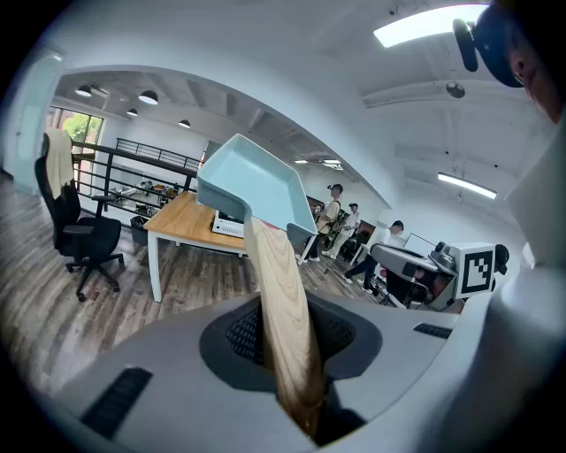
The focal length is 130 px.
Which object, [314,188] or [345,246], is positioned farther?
[314,188]

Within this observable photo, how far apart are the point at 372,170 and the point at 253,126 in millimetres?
5261

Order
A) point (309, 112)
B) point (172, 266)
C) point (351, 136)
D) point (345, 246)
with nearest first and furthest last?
point (172, 266) < point (309, 112) < point (351, 136) < point (345, 246)

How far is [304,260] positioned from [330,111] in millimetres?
2839

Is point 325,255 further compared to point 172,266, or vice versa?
point 325,255

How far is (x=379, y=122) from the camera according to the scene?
6.488 feet

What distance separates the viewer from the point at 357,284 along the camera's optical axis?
2.728 metres

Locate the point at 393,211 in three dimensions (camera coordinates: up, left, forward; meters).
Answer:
(0.418, -3.384, 3.411)

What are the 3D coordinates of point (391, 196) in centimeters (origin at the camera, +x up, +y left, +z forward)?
(80.6, -302.5, 312.1)

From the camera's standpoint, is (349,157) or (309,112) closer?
(309,112)

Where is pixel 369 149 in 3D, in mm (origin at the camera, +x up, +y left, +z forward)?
(1566, -1773, 2276)

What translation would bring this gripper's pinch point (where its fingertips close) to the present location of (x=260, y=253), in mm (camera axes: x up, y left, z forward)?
(31, 27, -4)

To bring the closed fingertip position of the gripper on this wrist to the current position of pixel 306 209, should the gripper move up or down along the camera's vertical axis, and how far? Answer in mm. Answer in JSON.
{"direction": "up", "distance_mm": 80}

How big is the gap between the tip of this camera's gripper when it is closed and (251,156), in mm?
257

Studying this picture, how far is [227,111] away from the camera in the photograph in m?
4.283

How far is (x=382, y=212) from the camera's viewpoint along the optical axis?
3701 mm

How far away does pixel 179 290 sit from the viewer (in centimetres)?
103.6

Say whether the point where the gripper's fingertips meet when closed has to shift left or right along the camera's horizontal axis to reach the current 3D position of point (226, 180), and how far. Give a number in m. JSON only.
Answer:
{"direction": "left", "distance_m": 0.093}

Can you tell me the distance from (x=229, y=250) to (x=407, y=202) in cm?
473.4

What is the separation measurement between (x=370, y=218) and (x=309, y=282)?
3.394m

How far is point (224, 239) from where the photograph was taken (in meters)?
0.865

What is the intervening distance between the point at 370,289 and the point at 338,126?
11.420ft

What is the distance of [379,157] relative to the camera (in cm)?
246.2

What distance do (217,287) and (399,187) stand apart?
16.139 feet

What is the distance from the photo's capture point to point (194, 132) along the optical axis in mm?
4544

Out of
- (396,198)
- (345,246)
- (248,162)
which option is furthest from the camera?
(345,246)

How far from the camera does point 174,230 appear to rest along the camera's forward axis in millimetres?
681
